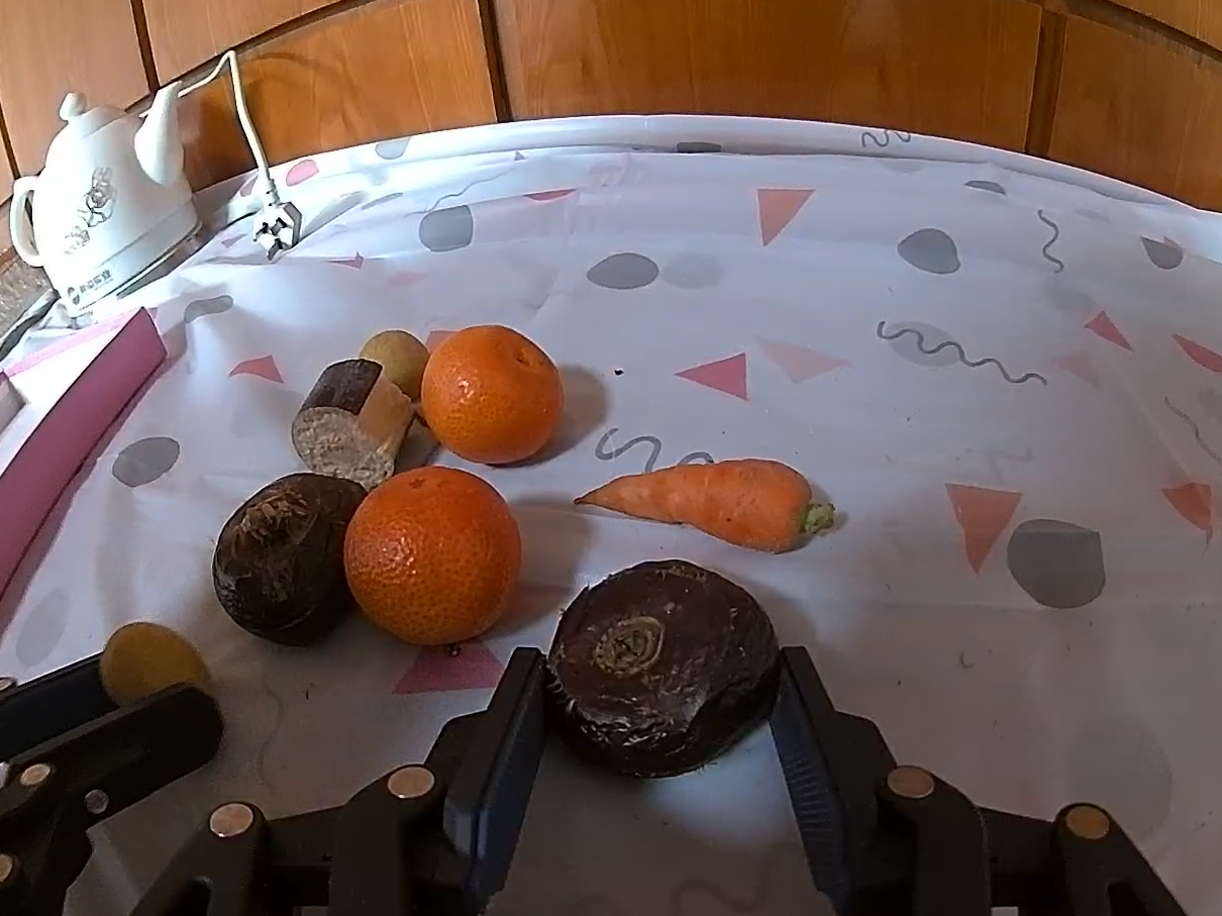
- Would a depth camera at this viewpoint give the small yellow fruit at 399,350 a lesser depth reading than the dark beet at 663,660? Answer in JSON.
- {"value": "no"}
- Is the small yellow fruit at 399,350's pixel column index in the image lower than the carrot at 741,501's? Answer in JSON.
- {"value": "yes"}
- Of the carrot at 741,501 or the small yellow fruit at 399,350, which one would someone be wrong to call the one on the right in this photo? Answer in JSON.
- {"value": "the small yellow fruit"}
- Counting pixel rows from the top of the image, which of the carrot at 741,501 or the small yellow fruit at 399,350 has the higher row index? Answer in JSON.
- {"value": "the carrot"}
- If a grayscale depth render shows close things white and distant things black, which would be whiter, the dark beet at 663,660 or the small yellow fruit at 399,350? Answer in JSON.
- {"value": "the dark beet"}
